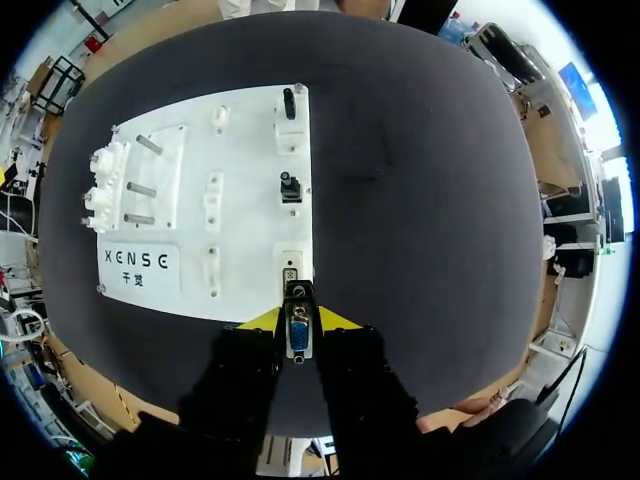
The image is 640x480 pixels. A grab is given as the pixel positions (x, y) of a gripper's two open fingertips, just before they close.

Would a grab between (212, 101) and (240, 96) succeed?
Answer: No

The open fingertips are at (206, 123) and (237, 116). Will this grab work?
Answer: Yes

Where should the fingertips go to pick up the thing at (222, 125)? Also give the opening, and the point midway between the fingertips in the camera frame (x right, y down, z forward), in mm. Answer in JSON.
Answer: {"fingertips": [[207, 123], [236, 118]], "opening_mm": 35, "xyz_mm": [-93, -121, 190]}

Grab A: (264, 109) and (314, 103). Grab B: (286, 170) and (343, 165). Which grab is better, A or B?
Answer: A

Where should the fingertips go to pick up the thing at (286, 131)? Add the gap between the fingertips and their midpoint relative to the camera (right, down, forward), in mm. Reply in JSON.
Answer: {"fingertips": [[261, 118], [319, 113]], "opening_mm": 53, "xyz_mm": [-16, -107, 170]}

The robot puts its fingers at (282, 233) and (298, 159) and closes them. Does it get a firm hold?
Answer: Yes

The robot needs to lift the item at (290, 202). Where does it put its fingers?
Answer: [[270, 193], [315, 199]]

